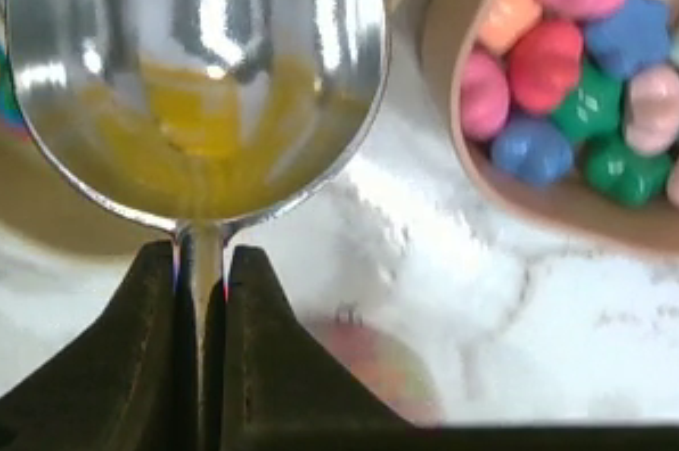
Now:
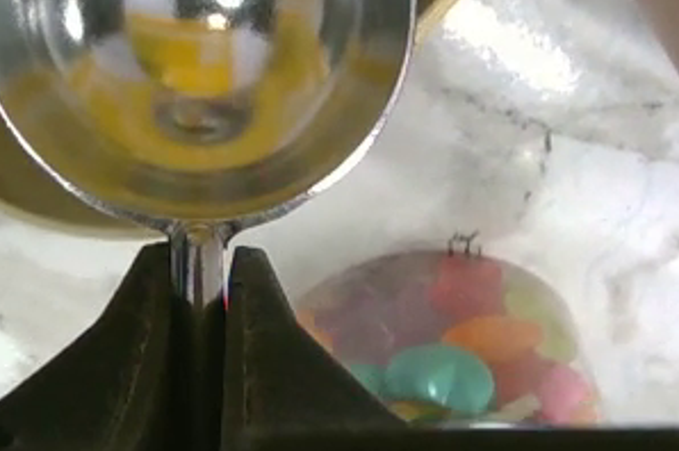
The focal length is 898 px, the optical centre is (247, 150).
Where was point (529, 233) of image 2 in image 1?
[396, 305]
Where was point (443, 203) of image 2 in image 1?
[330, 279]
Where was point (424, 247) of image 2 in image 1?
[317, 314]
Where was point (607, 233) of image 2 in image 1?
[455, 306]
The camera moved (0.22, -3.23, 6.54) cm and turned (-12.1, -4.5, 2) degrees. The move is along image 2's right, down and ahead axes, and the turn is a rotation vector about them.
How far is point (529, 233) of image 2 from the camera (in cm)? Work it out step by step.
Same point in image 1: (396, 305)
Lens distortion: small
Without the rotation = (396, 305) rotated by (12.1, 4.5, -2) degrees = (469, 108)
Disparity in y = 108 − 233 = -125 px
Pixels from centre = 108 − 150 = -42 px
Depth = (focal length × move down − pixels from centre × move ahead) / disparity = (898 × (-3.23) − (-42) × 6.54) / (-125) = (-2900.54 − (-274.68)) / (-125) = -2625.86 / (-125) = 21.0 cm
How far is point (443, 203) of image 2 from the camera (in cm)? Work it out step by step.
Same point in image 1: (330, 279)
Lens distortion: small
Without the rotation = (330, 279) rotated by (12.1, 4.5, -2) degrees = (402, 84)
Disparity in y = 84 − 203 = -119 px
Pixels from centre = 84 − 150 = -66 px
Depth = (focal length × move down − pixels from centre × move ahead) / disparity = (898 × (-3.23) − (-66) × 6.54) / (-119) = (-2900.54 − (-431.64)) / (-119) = -2468.9 / (-119) = 20.7 cm
